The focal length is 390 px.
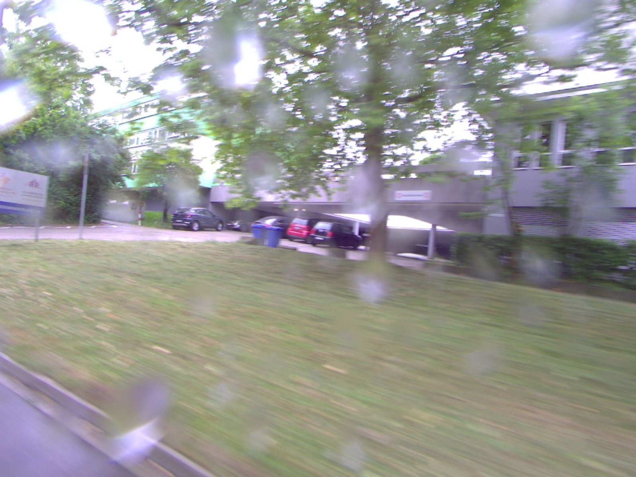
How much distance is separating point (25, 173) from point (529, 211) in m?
18.5

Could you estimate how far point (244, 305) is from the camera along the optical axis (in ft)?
21.3

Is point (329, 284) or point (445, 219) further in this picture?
point (445, 219)

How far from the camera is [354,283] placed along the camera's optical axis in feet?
30.3

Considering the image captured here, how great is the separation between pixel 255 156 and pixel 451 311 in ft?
24.9

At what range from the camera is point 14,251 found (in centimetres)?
1061

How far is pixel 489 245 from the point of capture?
49.6 ft

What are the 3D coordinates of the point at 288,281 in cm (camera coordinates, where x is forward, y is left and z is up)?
(909, 67, -95)

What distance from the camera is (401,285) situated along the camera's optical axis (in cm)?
922

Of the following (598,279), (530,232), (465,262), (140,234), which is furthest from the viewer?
(140,234)

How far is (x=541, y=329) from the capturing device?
6.34 m

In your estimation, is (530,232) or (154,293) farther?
(530,232)

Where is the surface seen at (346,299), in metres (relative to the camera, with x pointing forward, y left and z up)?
(7.62, -0.57, -1.15)

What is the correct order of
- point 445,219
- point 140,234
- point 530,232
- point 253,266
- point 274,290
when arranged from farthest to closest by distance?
point 445,219
point 140,234
point 530,232
point 253,266
point 274,290

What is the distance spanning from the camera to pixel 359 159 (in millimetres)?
7854

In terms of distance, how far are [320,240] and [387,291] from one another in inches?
544

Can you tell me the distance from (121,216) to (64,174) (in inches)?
407

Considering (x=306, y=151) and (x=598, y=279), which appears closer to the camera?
(x=306, y=151)

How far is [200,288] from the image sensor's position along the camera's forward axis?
7.42 m

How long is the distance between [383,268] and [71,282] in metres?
7.26

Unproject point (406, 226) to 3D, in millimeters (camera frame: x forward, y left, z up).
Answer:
(37806, -8657, 1132)

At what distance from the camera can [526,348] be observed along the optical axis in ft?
17.3

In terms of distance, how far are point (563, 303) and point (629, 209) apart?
933 cm
